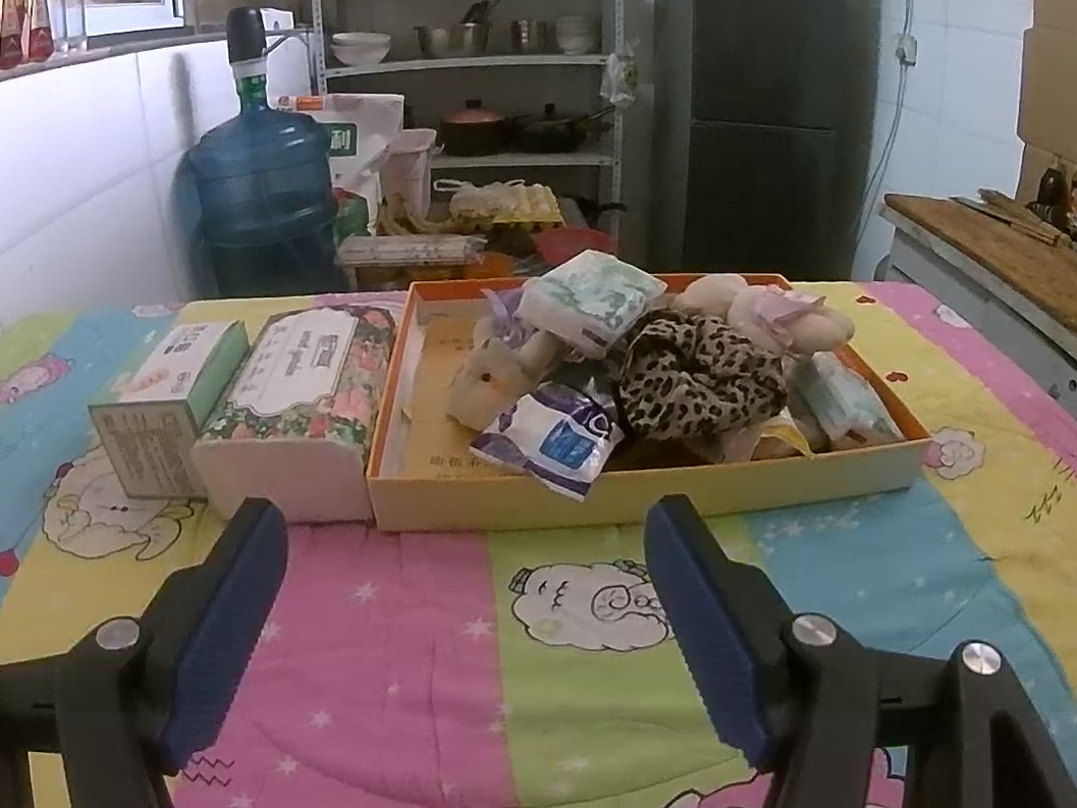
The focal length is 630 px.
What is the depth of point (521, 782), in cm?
17.8
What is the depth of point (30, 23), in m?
0.548
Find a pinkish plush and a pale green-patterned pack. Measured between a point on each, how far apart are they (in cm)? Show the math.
Pinkish plush: pixel (771, 316), depth ≈ 30.2 cm
Pale green-patterned pack: pixel (595, 291), depth ≈ 32.6 cm
Gap across the image ≈ 9.3 cm
Depth gap = 32.6 - 30.2 = 2.4 cm
Distance = √(gap across the image² + depth gap²) = √(9.3² + 2.4²) = 9.6 cm
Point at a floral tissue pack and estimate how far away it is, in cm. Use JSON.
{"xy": [300, 413], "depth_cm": 28.5}
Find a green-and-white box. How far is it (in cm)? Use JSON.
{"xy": [167, 401], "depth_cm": 28.4}
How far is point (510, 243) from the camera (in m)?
1.420
